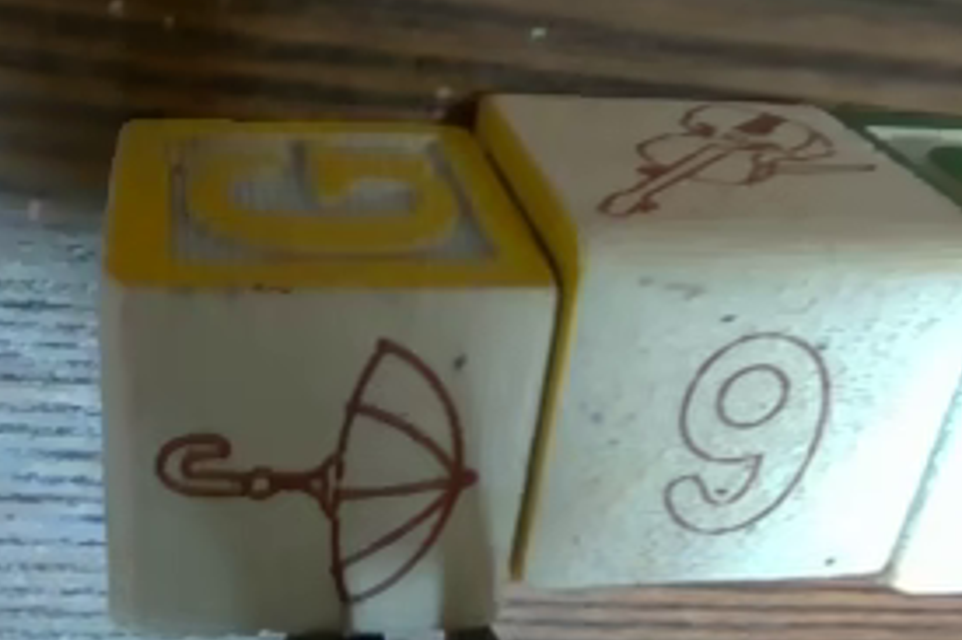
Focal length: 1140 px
Measured side to side, is the whitish printed cube near x=327, y=333 larger than 5 cm? Return a boolean. false
Can you tell how far the whitish printed cube near x=327, y=333 is from the camera? Answer in a sentence. The camera is 7.3 cm from the whitish printed cube near x=327, y=333.
